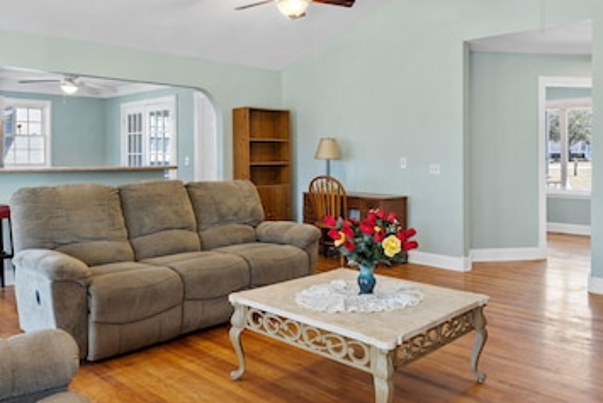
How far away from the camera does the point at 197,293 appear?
139 inches

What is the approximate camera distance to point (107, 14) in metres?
4.77

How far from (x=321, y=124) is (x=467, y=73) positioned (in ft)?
6.40

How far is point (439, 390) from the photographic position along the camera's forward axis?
281 centimetres

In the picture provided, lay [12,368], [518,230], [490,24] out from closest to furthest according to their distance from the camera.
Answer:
[12,368], [490,24], [518,230]

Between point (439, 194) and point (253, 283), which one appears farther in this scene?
point (439, 194)

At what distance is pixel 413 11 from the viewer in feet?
19.0

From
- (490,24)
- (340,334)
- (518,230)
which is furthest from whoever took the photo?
(518,230)

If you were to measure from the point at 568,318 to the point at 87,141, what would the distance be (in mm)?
7361

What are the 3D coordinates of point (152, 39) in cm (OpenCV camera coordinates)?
(-160, -173, 543)

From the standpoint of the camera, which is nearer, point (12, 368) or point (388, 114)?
point (12, 368)

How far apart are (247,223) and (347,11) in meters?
2.98

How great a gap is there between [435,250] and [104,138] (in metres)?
5.82

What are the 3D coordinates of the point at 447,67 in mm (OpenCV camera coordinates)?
(1539, -1433, 5576)

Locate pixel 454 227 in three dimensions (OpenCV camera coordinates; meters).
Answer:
(1.60, 0.26, 5.67)

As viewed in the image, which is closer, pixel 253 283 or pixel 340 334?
pixel 340 334

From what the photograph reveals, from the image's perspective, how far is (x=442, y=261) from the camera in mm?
5771

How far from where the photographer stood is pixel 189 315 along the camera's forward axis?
352 cm

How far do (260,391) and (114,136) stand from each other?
22.6 ft

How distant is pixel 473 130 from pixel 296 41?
2.36 m

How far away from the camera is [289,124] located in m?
7.10

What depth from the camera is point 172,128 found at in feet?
25.5

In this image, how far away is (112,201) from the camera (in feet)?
12.6
